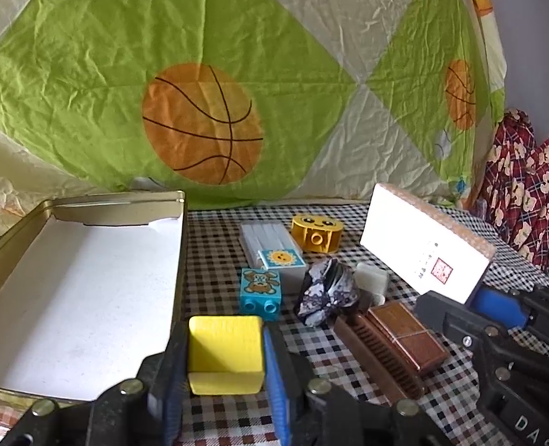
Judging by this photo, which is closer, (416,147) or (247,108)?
(247,108)

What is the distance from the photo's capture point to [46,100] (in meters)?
0.243

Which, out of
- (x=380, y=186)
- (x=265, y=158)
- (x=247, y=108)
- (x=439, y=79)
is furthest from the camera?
(x=439, y=79)

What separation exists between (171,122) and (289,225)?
0.673 ft

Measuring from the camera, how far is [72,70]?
0.796 feet

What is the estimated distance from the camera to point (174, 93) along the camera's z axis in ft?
1.018

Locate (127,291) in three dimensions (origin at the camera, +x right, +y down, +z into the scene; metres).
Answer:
(-0.128, 0.059, 0.230)

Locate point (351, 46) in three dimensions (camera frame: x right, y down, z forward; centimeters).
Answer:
(12.5, -26.5, 37.7)

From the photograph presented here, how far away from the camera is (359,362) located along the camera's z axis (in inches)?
7.73

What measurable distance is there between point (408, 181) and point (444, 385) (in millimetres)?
421

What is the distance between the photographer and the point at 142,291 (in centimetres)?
23.3

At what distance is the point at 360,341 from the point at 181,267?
14.4 centimetres

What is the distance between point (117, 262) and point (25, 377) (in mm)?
158

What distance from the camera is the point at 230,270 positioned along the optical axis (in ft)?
0.958

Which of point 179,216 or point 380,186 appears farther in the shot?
point 179,216

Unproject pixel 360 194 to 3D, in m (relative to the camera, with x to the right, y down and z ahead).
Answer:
(0.151, -0.052, 0.501)

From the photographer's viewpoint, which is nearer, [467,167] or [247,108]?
[247,108]

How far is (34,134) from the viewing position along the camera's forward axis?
25.7cm

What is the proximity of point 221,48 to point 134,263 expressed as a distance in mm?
269

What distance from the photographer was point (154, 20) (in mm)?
261

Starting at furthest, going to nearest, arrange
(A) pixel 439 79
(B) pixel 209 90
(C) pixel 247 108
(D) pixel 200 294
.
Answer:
1. (A) pixel 439 79
2. (C) pixel 247 108
3. (B) pixel 209 90
4. (D) pixel 200 294

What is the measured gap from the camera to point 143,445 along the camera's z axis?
56 millimetres

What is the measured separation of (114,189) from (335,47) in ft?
1.208
